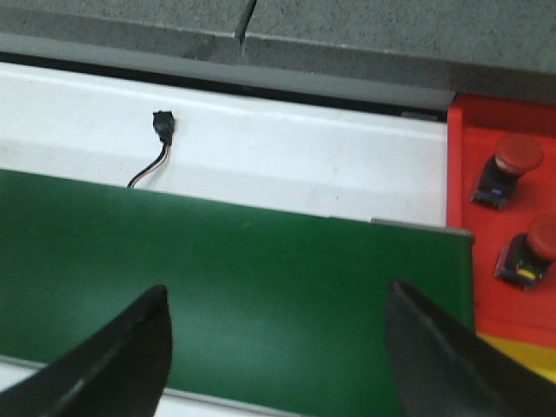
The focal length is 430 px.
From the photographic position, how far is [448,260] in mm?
319

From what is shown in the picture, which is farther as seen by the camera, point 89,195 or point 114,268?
point 89,195

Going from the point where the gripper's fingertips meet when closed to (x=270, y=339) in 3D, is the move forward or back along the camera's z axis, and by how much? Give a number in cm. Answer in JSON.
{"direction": "forward", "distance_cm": 17.9}

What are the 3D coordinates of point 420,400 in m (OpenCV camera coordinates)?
(0.031, 0.043, 0.092)

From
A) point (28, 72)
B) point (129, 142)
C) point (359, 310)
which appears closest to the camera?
point (359, 310)

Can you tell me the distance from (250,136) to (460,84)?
21.5 centimetres

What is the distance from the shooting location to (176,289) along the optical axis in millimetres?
314

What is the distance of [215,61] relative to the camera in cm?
44.5

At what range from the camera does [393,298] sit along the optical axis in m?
0.105

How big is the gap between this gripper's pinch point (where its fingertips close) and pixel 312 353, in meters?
0.189

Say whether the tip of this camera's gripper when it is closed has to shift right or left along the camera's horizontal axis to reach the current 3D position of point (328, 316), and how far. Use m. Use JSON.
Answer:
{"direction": "right", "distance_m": 0.035}

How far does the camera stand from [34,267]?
1.068 ft

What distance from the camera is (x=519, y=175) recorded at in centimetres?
36.5

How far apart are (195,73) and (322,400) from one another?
0.369 metres

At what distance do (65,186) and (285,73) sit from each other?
0.244 m

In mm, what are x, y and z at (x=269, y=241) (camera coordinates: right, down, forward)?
(-4, 34, 330)

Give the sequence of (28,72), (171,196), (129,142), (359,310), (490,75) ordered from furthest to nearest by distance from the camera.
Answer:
(28,72), (129,142), (490,75), (171,196), (359,310)

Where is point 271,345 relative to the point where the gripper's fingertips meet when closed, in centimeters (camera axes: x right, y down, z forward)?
(-0.6, 6.8, 17.7)

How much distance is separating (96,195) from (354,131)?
26.8cm

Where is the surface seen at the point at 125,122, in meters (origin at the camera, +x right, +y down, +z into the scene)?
(-0.167, -0.084, 0.479)

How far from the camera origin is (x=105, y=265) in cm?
32.4

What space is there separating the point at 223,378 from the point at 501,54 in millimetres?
359

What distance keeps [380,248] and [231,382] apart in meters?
0.143

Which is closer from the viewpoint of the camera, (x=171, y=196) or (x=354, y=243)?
(x=354, y=243)

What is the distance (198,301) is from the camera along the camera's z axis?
309mm

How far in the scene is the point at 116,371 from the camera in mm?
78

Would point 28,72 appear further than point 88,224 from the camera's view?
Yes
